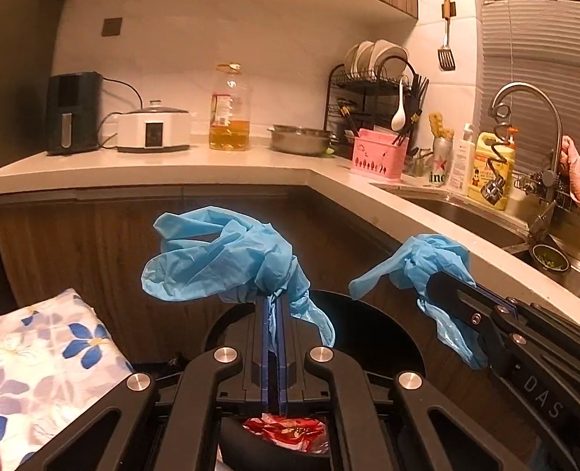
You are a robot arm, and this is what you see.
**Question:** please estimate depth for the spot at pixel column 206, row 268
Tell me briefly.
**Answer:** Close to 11.9 centimetres.

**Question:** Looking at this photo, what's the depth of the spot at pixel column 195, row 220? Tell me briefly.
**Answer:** Approximately 13.8 centimetres.

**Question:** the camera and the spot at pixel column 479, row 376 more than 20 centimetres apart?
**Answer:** yes

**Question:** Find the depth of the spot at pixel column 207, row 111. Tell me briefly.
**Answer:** It's 110.4 centimetres away.

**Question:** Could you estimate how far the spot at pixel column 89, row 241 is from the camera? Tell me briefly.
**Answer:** Roughly 62.6 centimetres from the viewpoint.

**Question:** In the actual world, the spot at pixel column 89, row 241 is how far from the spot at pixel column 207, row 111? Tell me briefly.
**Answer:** I get 75.5 centimetres.

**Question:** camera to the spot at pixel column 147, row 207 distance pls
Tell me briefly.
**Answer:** Its depth is about 66.3 centimetres.

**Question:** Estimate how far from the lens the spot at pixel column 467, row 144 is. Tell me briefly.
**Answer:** Maybe 76.6 centimetres.

